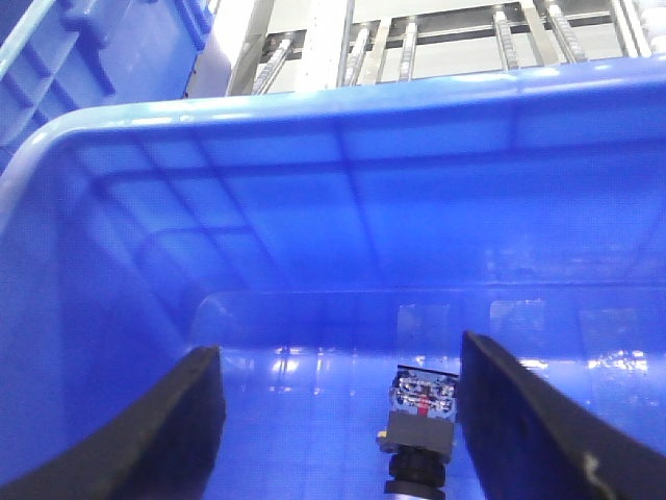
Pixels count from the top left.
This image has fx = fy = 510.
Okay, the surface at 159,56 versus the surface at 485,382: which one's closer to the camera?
the surface at 485,382
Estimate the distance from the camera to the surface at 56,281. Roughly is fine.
23 centimetres
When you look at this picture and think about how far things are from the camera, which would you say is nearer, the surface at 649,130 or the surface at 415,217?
the surface at 649,130
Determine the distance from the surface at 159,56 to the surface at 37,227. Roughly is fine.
26 centimetres
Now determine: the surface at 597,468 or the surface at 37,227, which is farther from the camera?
the surface at 37,227
